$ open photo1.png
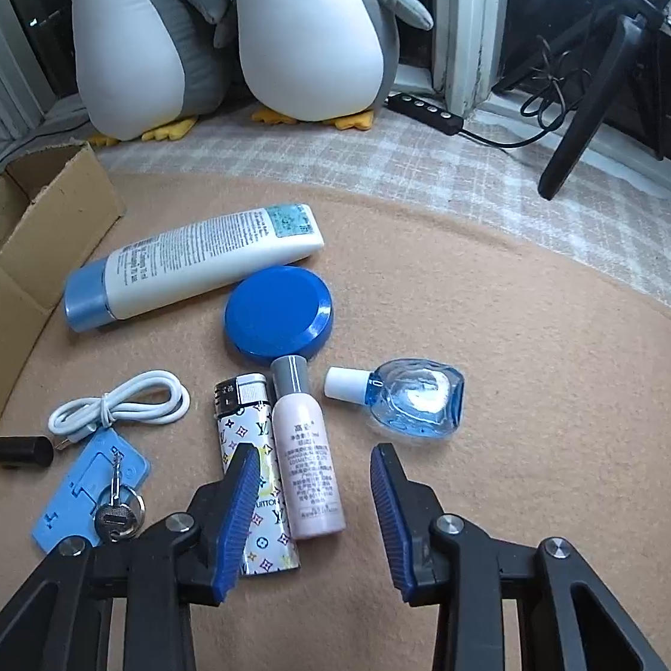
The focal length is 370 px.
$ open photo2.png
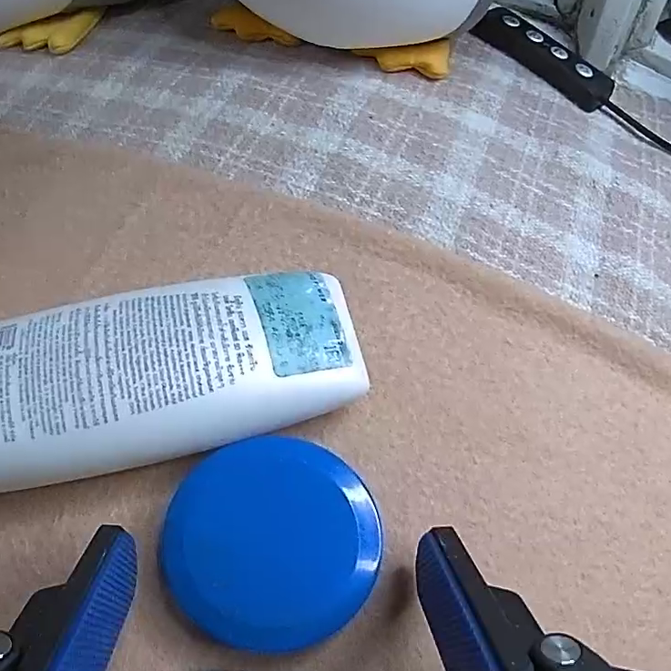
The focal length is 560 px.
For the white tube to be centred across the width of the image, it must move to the right.
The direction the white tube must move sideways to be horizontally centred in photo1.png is right.
